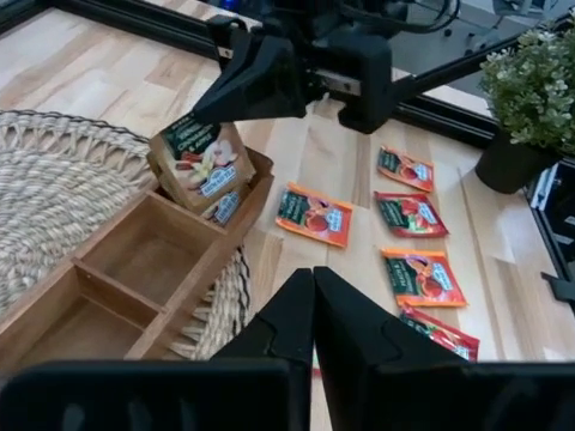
beige tea sachet visible: Yes.
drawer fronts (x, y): Not in the image.
pixel <443, 150> range from camera: 57.0 cm.
nearest pick (pixel <436, 291>, pixel <205, 260>): Pixel <205, 260>.
